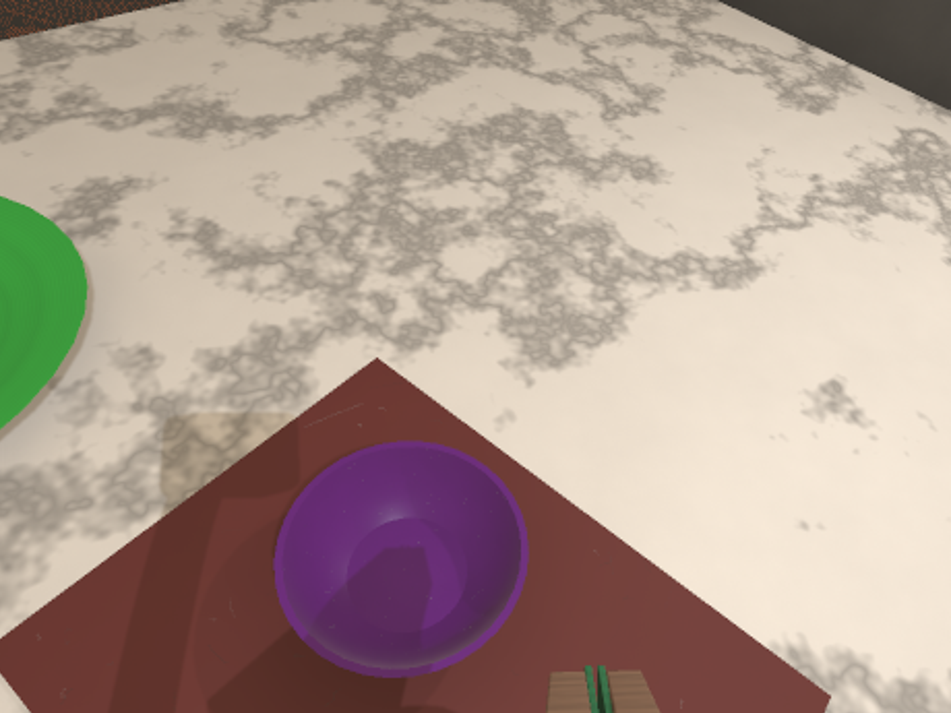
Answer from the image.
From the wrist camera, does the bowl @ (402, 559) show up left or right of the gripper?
Confirmed: left.

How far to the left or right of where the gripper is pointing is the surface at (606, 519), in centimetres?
3.0cm to the right, roughly.

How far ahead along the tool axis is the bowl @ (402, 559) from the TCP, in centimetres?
Approximately 16.4cm.

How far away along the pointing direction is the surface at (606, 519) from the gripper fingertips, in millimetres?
Approximately 195mm.

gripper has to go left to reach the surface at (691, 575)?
Nope.

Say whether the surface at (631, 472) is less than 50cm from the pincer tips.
Yep.

